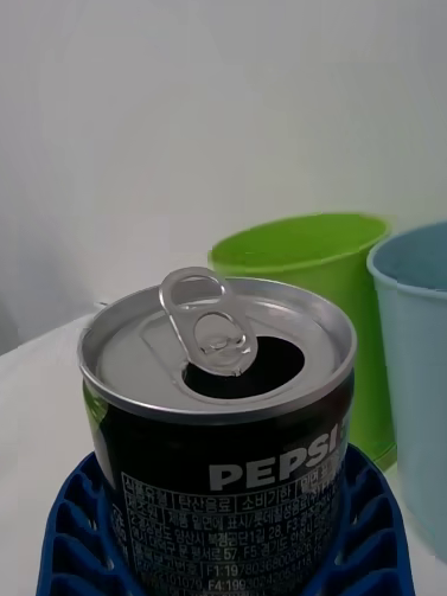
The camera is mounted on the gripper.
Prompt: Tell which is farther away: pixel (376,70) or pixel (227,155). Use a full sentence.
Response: Of pixel (376,70) and pixel (227,155), the camera is farther from pixel (227,155).

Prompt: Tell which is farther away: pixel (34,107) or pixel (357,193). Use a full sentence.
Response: Of pixel (34,107) and pixel (357,193), the camera is farther from pixel (34,107).

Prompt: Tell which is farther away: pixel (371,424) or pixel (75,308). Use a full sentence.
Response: Of pixel (371,424) and pixel (75,308), the camera is farther from pixel (75,308).

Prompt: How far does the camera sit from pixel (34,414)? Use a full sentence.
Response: As far as I can tell, pixel (34,414) is 67.4 centimeters from the camera.

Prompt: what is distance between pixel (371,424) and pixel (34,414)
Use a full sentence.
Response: The actual distance between pixel (371,424) and pixel (34,414) is close to 48.9 centimeters.

